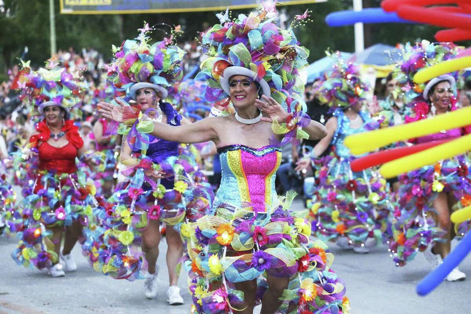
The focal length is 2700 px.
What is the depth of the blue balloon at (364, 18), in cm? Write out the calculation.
Edges: (328, 26), (412, 21)
Physical size ~ 28.2 cm
Size in the image = sqrt((412 - 328)**2 + (26 - 21)**2) = 84 px
Depth = focal length * physical size / size in the image = 2700 * 28.2 / 84 = 906.4 cm
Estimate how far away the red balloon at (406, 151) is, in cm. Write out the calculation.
Edges: (351, 169), (452, 138)
Physical size ~ 35.3 cm
Size in the image = sqrt((452 - 351)**2 + (169 - 138)**2) = 106 px
Depth = focal length * physical size / size in the image = 2700 * 35.3 / 106 = 899.2 cm
